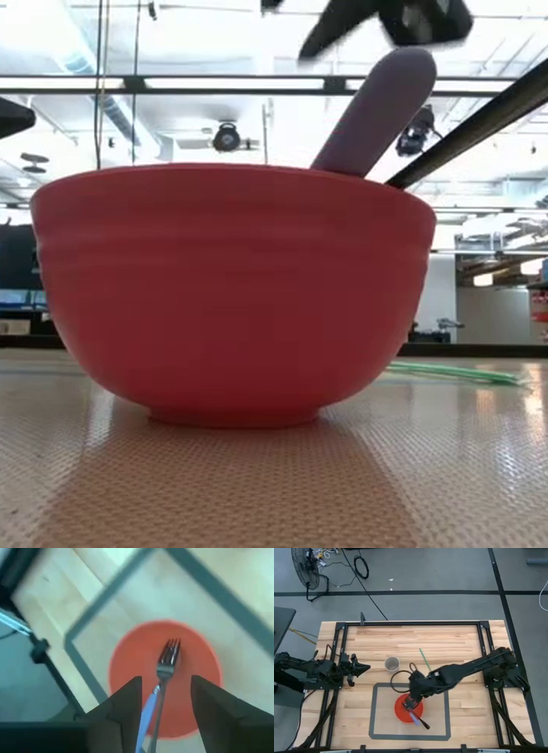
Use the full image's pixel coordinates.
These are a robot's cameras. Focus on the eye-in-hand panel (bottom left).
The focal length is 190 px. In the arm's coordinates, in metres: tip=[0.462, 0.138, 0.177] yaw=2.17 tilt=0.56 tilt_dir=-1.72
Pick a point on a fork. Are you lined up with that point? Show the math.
Fork: at (162, 682)
Spot straight below the gripper: (208, 665)
Offset right in the image ≈ -0.055 m
Offset up in the image ≈ -0.020 m
Image right, in the arm's axes = (cos(yaw), sin(yaw)) = (cos(2.17), sin(2.17)) = (-0.564, 0.826)
Image up, in the arm's axes = (-sin(yaw), cos(yaw)) = (-0.826, -0.564)
Move = offset right × image right + offset up × image up = -0.055 × (-0.564, 0.826) + (-0.020) × (-0.826, -0.564) = (0.048, -0.034) m
Goal = tip + move = (0.462, 0.138) + (0.048, -0.034) = (0.510, 0.104) m
Distance to move = √(0.048² + (-0.034)²) = 0.059 m
Lined up (within 0.02 m)? 0.059 ≥ 0.02, so no
